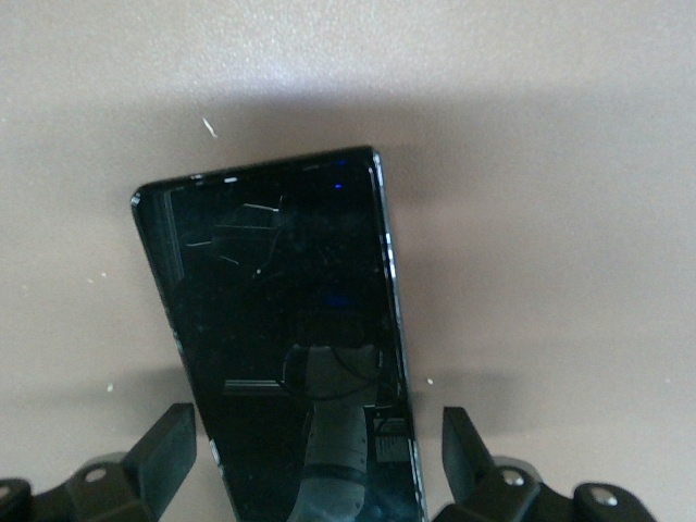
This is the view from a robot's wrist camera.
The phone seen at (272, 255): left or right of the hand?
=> left
